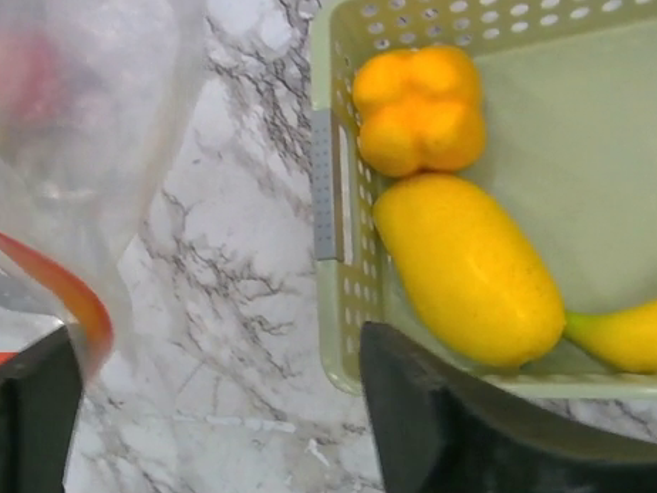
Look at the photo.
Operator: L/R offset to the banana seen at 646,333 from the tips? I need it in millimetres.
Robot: For the banana seen at 646,333: 187 mm to the right.
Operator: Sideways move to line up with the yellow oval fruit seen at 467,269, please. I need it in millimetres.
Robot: About 112 mm to the right.
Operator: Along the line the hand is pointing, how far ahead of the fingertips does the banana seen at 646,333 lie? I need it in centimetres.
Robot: 5.1 cm in the pointing direction.
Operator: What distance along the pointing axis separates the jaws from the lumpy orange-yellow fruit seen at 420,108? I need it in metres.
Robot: About 0.144 m.
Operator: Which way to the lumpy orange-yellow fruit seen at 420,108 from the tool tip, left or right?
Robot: Confirmed: right.
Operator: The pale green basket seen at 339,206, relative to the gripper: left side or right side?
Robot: Hmm, right.
